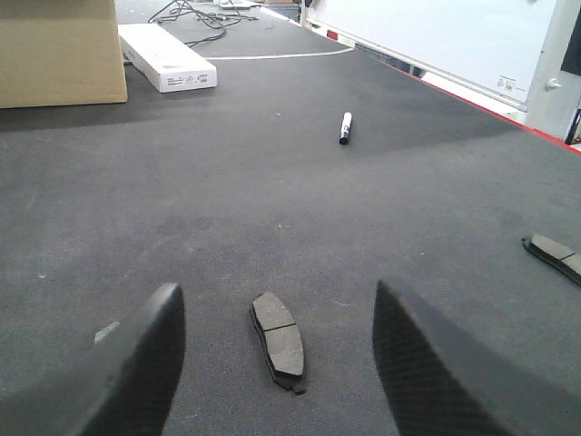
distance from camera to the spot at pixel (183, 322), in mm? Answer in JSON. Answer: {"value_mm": 124}
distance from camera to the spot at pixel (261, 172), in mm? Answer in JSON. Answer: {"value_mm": 722}
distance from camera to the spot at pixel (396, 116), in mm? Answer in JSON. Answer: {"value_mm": 975}
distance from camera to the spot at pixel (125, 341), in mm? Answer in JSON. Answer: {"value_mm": 86}
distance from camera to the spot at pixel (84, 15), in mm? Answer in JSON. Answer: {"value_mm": 855}
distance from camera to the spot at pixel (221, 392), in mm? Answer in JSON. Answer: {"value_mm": 375}
